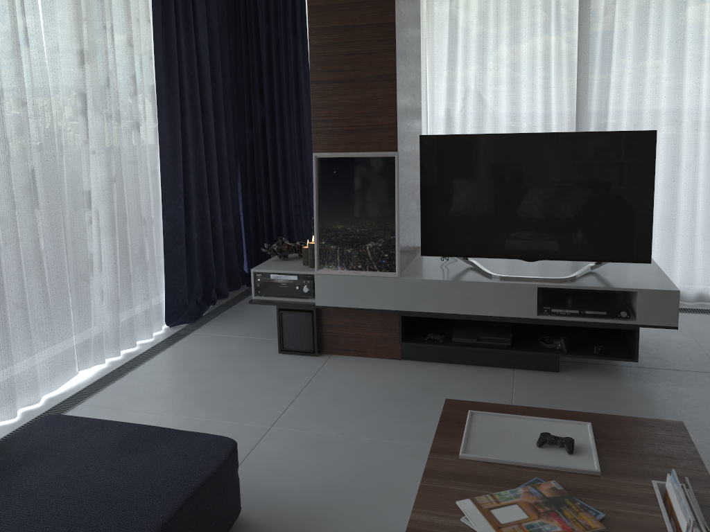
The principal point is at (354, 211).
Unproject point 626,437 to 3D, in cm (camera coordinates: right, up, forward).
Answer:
(88, -73, 198)

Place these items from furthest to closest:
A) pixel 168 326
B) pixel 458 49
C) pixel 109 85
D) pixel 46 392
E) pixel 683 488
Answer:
pixel 458 49, pixel 168 326, pixel 109 85, pixel 46 392, pixel 683 488

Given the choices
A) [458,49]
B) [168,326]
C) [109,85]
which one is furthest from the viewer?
[458,49]

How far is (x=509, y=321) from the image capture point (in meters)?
3.28

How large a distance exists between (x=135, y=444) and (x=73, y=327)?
1.48 meters

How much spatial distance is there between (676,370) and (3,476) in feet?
10.4

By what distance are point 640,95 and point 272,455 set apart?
3453 mm

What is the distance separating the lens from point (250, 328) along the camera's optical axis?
4.17 metres

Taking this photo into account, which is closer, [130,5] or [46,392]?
[46,392]

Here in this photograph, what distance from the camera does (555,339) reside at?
3.39 m

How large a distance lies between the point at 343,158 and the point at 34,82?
5.35ft

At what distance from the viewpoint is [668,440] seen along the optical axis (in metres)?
1.95

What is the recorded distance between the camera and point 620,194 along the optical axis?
3.23 m

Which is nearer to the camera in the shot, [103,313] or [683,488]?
[683,488]

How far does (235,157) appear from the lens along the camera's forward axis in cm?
516

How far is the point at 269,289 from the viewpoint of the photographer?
372cm

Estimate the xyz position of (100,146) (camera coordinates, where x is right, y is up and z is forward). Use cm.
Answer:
(-147, 38, 355)

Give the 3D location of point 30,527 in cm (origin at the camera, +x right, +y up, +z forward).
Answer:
(-86, -84, 162)

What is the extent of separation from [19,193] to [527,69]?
347 centimetres

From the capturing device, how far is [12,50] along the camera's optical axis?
290 cm

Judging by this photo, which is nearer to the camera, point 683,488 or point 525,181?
point 683,488

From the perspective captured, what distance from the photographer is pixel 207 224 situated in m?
4.60

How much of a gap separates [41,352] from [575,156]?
2.97 m
